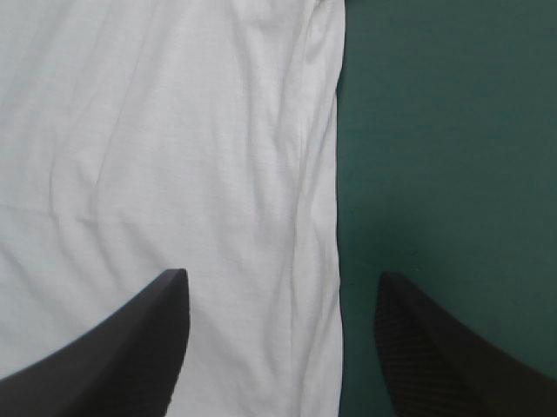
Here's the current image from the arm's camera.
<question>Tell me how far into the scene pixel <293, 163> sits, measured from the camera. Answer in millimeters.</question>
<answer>282</answer>
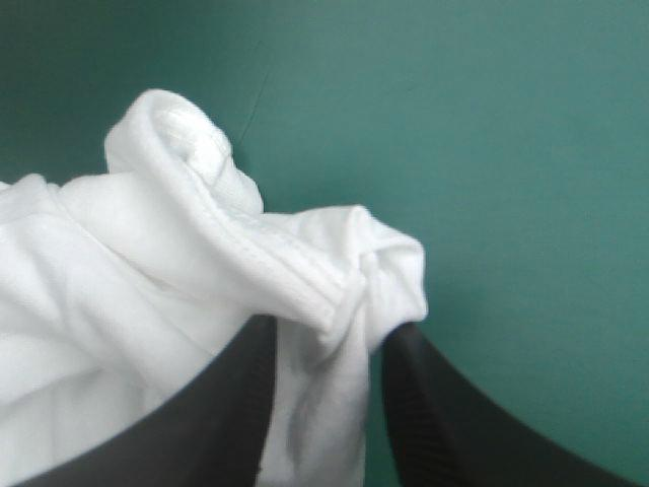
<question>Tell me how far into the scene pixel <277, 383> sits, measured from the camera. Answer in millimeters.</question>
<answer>127</answer>
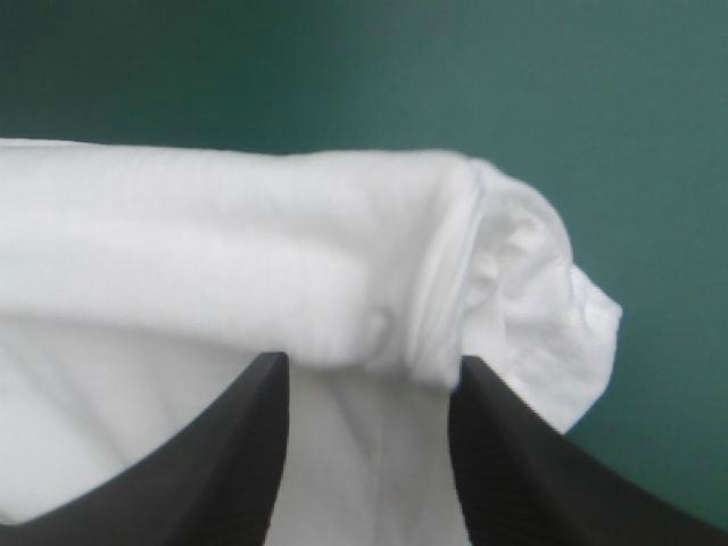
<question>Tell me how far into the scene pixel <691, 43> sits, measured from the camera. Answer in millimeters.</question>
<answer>151</answer>
